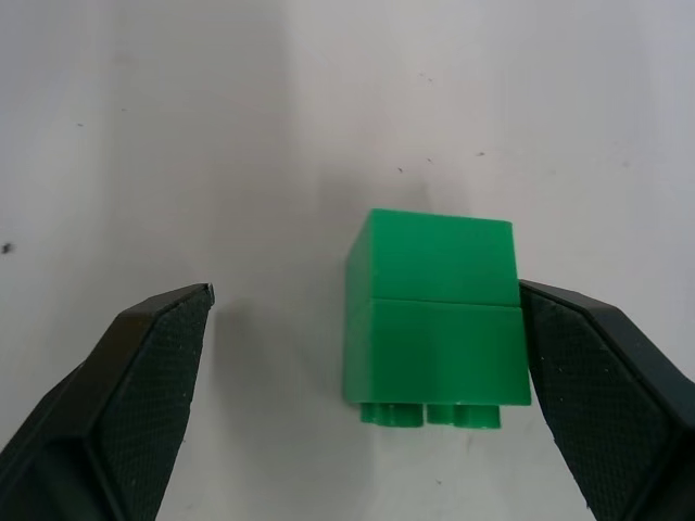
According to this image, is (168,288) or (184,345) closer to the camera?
(184,345)

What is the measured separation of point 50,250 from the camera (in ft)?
0.353

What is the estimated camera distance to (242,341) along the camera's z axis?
0.351ft

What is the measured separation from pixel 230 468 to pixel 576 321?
7.8 cm

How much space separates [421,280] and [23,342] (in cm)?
9.4

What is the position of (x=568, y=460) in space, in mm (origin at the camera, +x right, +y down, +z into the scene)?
(41, 36, 76)

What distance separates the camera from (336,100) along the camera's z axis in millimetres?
132

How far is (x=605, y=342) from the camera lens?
68mm

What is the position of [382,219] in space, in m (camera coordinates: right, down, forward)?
(0.009, -0.008, 0.090)

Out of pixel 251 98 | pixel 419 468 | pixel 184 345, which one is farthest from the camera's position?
pixel 251 98

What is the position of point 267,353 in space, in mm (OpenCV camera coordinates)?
(-18, 24, 107)

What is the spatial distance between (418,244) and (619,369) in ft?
0.136

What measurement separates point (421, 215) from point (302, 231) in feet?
0.124

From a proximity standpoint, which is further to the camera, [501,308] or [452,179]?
[452,179]

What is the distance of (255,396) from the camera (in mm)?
103

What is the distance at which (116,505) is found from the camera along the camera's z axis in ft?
0.199

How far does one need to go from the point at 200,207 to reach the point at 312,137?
39 mm

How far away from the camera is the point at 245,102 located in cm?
12.8

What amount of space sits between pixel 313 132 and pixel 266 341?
62mm

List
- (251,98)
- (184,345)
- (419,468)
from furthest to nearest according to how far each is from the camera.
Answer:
(251,98) → (419,468) → (184,345)

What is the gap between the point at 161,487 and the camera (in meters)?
0.073

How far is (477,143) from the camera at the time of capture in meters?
0.136

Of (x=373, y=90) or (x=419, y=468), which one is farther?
(x=373, y=90)
